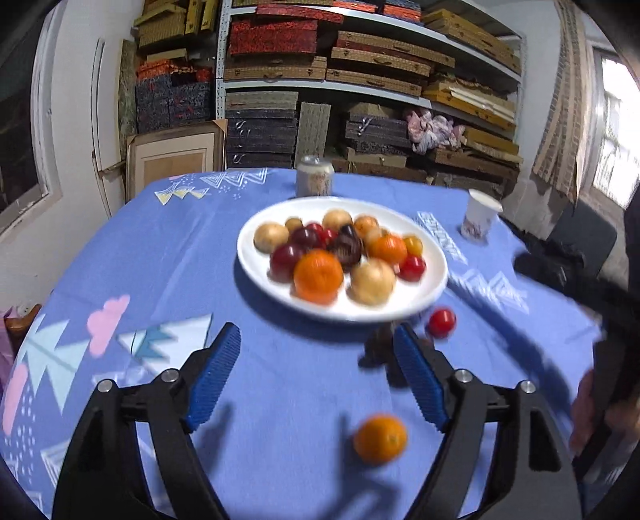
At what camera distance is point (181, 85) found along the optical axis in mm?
1008

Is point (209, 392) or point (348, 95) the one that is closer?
point (209, 392)

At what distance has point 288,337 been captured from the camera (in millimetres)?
216

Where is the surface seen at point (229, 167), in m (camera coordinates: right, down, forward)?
(-0.504, -0.559, 1.287)

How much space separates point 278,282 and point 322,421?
0.490 ft

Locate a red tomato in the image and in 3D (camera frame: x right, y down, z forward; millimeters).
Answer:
(441, 322), at (123, 58, 214)

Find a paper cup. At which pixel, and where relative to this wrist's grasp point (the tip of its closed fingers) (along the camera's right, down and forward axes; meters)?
(478, 216), offset (0.294, -0.120, 0.239)

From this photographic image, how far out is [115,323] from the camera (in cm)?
19.4

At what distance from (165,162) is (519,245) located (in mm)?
1540

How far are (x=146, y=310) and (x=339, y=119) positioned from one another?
1379 mm

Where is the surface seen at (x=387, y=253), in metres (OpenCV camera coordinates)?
(0.076, -0.010, 0.255)

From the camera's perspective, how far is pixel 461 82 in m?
1.037

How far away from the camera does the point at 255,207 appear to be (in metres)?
0.426

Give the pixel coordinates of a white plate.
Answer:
(256,276)

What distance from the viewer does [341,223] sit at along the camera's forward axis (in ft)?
1.111

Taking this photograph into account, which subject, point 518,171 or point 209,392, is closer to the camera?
point 209,392

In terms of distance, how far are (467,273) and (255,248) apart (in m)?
0.302

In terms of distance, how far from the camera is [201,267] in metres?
0.281

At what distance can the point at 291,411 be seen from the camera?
16.0cm

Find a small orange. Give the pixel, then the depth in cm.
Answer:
(380, 438), 12.0 cm

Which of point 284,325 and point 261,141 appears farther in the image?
point 261,141
